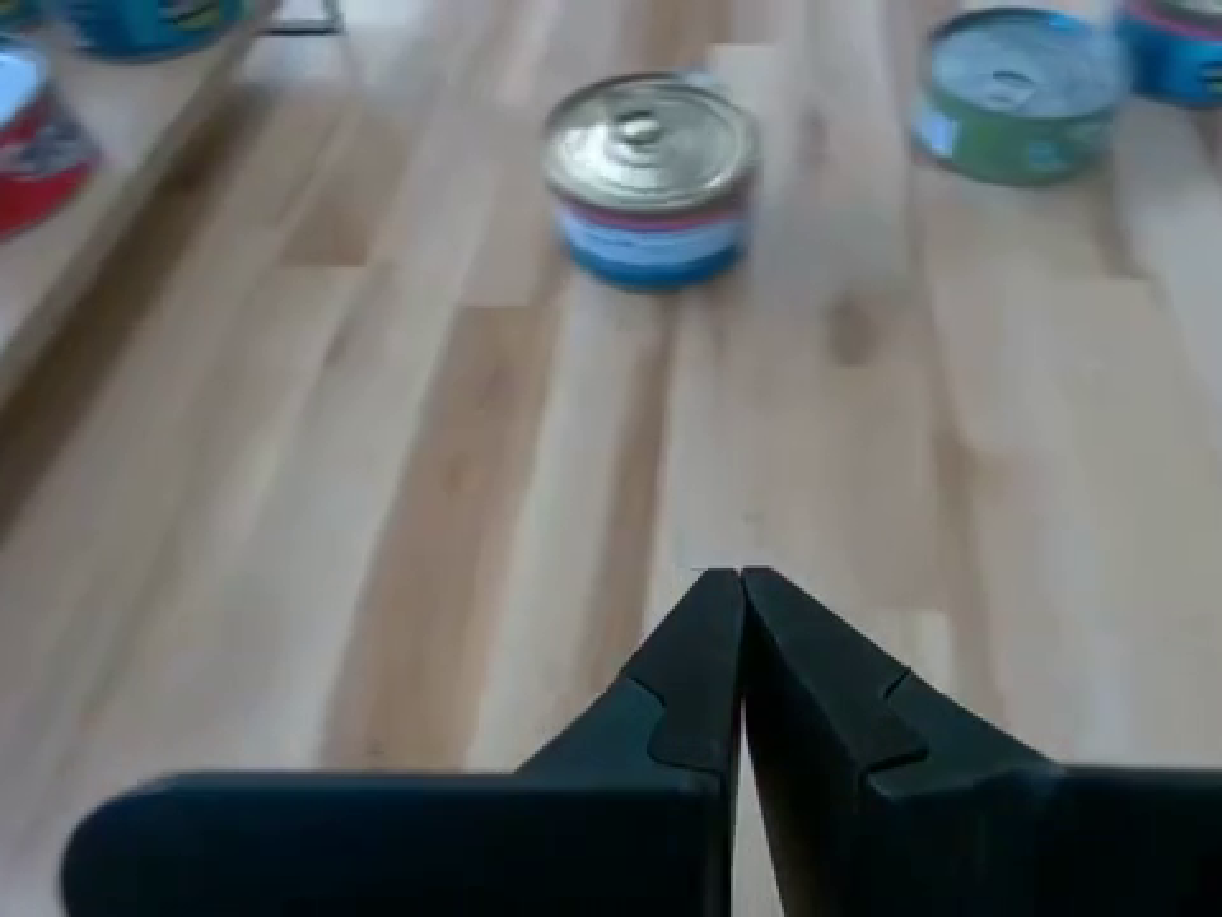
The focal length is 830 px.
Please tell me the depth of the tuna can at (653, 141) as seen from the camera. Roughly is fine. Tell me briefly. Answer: The z-distance from the camera to the tuna can at (653, 141) is 12 in.
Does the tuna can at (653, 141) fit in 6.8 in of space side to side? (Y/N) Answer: Y
